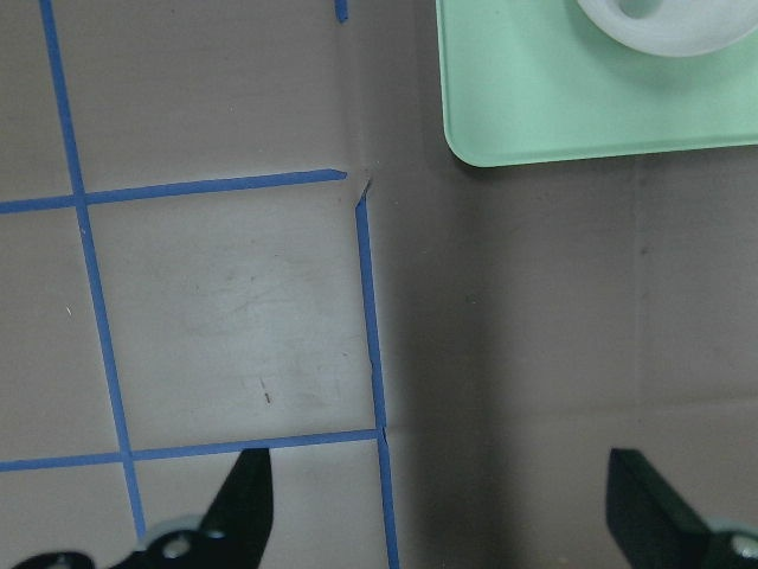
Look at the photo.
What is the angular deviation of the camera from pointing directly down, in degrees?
10 degrees
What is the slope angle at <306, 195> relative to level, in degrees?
0 degrees
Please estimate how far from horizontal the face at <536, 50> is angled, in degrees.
0 degrees
